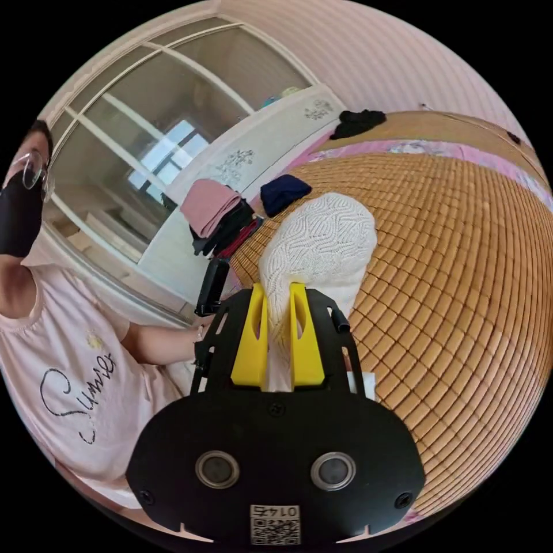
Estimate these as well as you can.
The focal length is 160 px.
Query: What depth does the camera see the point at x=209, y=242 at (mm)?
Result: About 609 mm.
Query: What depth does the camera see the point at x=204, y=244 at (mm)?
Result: About 613 mm.
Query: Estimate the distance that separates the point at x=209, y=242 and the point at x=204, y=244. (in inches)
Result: Just about 1.0 in.
